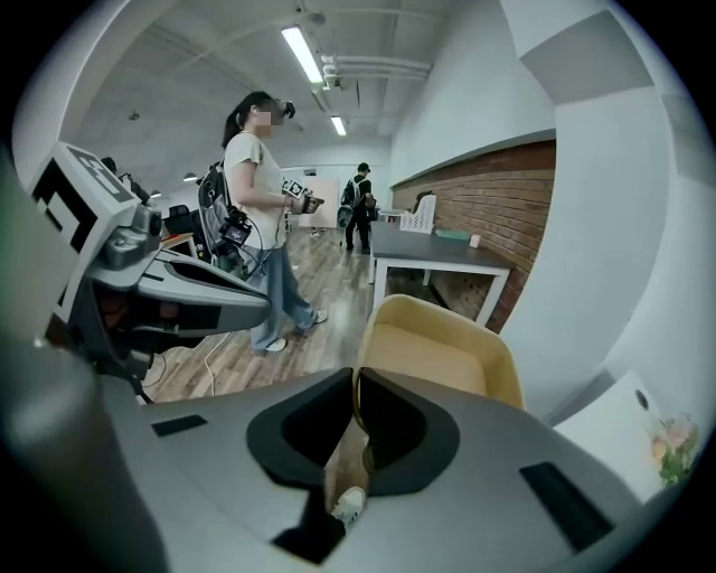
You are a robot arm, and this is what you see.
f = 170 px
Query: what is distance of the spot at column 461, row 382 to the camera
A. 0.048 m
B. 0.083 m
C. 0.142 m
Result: C.
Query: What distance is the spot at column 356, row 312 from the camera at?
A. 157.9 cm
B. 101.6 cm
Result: A.
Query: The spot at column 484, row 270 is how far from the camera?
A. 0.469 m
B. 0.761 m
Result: B.
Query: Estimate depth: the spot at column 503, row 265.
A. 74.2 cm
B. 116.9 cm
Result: A.
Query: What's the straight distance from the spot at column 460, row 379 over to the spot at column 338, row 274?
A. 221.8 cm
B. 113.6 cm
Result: A.
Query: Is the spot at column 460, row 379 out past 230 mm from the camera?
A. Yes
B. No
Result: B.
